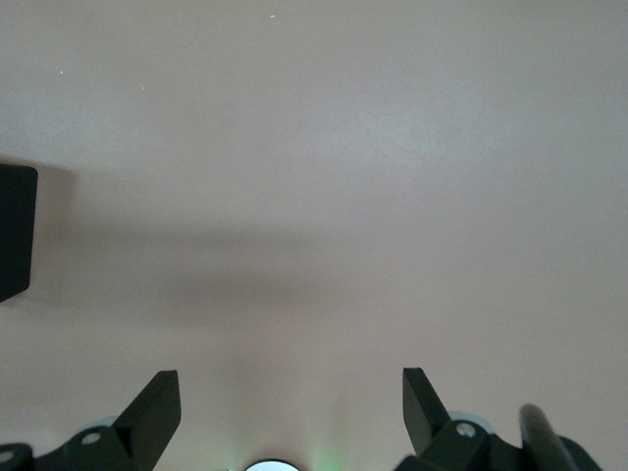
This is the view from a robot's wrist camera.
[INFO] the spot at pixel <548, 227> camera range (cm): 64.1
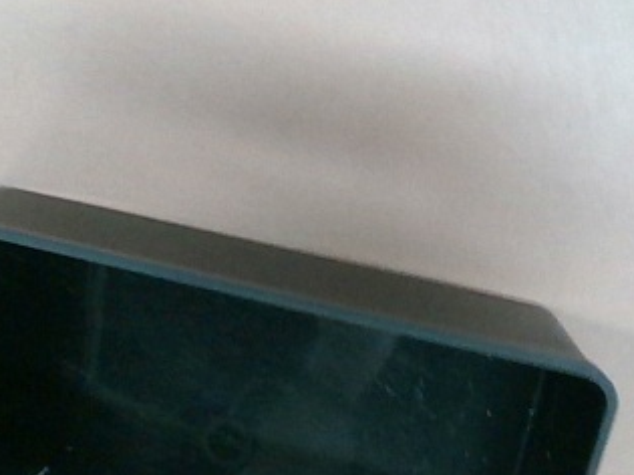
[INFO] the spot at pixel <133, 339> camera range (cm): 42.6
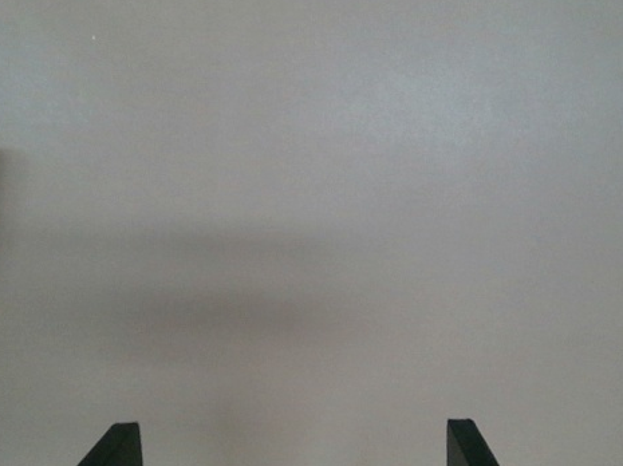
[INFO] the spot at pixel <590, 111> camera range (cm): 61.4
